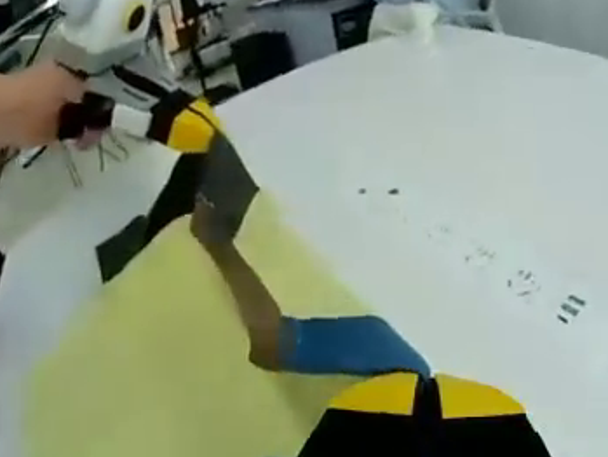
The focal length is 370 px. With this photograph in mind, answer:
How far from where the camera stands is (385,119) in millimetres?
471

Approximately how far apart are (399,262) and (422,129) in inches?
8.53

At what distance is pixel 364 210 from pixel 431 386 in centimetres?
25.6

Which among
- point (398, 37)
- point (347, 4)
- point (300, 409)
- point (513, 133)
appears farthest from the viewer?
point (347, 4)

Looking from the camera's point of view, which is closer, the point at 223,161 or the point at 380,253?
the point at 223,161

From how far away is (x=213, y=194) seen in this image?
10.27 inches

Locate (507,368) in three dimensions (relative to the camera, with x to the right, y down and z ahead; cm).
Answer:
(12.0, 9.1, 19.2)

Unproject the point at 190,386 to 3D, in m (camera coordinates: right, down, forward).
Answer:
(-0.088, 0.111, 0.243)

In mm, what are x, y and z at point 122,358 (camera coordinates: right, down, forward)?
(-161, 107, 274)

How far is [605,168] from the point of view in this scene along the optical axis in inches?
11.13

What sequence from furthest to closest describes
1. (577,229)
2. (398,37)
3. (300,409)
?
(398,37), (577,229), (300,409)

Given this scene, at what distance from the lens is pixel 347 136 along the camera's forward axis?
1.513ft

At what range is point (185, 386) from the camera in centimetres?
24.3

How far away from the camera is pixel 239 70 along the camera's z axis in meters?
2.692

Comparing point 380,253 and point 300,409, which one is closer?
point 300,409

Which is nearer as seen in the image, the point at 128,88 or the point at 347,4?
the point at 128,88

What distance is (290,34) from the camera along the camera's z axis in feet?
7.558

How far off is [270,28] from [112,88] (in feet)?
8.551

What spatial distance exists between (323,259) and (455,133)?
9.07 inches

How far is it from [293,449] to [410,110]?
43.5 centimetres

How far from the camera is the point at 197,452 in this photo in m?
0.208

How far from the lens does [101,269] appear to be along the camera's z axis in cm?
40.5

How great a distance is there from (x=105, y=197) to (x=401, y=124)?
1.594 ft
